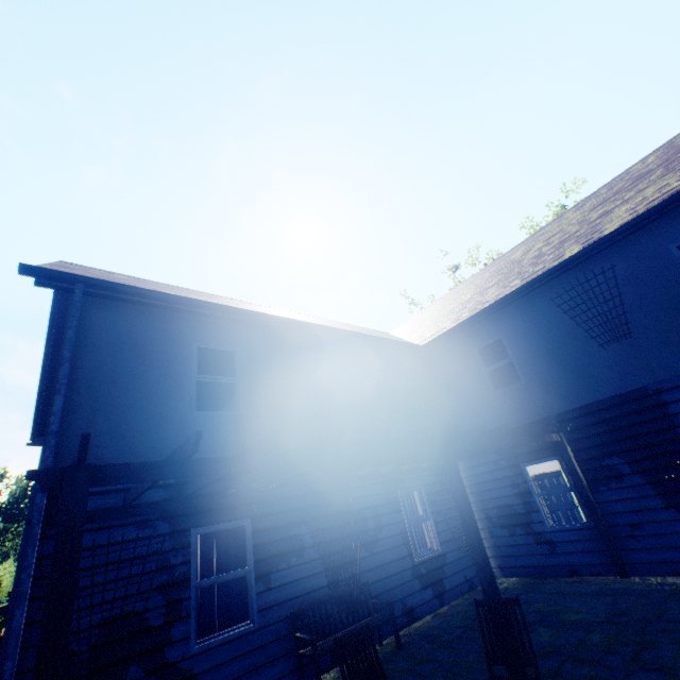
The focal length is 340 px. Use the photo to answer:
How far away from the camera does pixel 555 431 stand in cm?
852

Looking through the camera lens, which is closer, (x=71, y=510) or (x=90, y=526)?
(x=71, y=510)

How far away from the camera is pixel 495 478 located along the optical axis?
9.63 metres

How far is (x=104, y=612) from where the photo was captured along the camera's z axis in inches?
179

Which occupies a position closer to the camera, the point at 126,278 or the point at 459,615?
the point at 459,615

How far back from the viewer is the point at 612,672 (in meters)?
4.15

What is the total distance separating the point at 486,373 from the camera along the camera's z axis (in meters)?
10.3

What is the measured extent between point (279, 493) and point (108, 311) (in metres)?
4.78

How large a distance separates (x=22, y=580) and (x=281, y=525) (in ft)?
12.0

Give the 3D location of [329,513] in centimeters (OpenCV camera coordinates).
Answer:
(-21, 368, 721)

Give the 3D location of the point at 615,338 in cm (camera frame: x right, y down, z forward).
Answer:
(643, -4, 793)

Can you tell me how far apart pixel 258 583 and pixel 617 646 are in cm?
533

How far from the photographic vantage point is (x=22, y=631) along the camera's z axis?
4.02 metres

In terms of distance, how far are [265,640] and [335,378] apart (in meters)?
5.39

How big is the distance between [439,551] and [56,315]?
13826mm

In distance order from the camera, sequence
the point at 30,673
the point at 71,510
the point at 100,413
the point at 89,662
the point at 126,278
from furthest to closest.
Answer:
1. the point at 126,278
2. the point at 100,413
3. the point at 89,662
4. the point at 30,673
5. the point at 71,510

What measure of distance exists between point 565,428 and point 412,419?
3878 millimetres

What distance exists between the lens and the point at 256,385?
7602 mm

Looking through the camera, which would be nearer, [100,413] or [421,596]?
[100,413]

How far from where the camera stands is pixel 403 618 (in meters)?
7.09

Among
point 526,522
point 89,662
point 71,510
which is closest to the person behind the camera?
point 71,510

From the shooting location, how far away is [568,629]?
17.9ft

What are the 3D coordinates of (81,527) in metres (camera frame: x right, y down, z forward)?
(-1.87, 1.36, 2.46)
